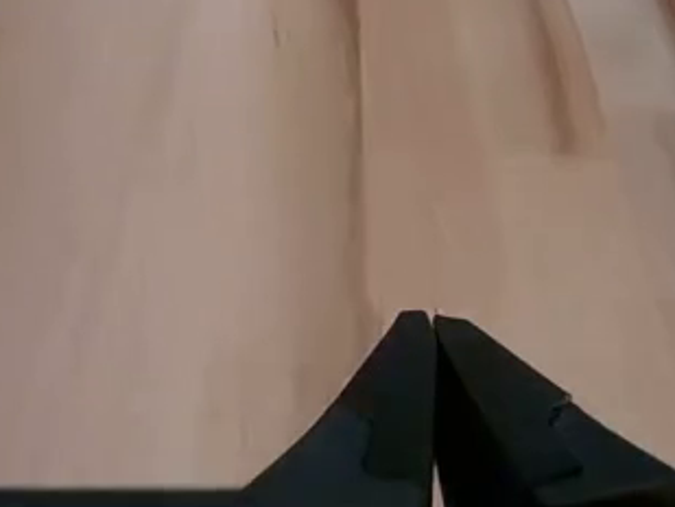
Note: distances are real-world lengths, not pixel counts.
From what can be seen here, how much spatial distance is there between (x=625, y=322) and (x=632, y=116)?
0.299 ft

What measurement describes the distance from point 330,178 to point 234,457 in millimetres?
94

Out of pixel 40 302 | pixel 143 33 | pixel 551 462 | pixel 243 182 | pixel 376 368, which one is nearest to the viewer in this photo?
pixel 551 462

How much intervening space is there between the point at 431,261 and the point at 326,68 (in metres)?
0.087

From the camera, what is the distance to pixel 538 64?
27.3 centimetres

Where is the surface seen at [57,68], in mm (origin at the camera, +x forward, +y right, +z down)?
(243, -95, -63)

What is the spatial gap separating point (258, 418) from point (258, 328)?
2.5 cm

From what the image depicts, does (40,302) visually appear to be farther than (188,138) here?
No

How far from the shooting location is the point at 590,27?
0.290 metres

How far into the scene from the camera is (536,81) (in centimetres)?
26.7

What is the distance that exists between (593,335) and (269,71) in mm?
142

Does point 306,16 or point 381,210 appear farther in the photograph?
point 306,16

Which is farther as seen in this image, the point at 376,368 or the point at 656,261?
the point at 656,261

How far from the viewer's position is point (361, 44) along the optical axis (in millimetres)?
267

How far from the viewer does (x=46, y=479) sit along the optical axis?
172 millimetres

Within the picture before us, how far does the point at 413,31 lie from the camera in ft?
0.902

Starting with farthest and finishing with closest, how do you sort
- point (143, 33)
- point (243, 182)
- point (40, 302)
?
1. point (143, 33)
2. point (243, 182)
3. point (40, 302)

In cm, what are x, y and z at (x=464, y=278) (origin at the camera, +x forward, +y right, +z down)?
(21.6, 3.9, 0.7)

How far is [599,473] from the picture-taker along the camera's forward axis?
61 mm

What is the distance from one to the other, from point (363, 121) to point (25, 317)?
4.86 inches

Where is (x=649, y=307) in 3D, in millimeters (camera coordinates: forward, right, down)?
(218, 98, 17)

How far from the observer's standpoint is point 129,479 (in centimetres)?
17.4

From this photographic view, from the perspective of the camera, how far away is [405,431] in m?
0.069
